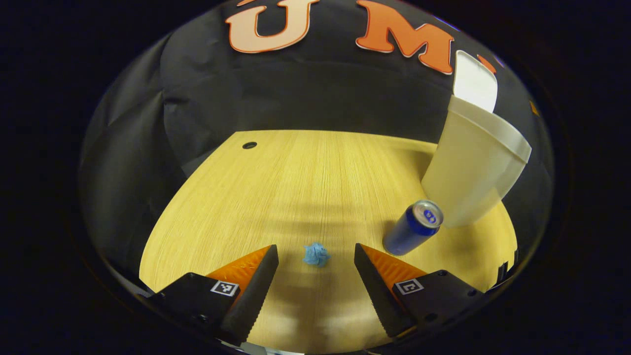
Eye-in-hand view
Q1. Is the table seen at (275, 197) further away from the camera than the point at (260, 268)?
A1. Yes.

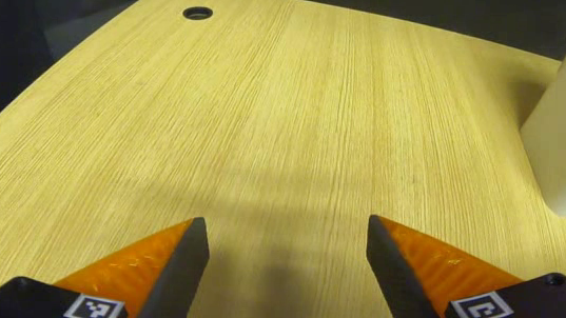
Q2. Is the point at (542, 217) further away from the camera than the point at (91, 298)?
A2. Yes.

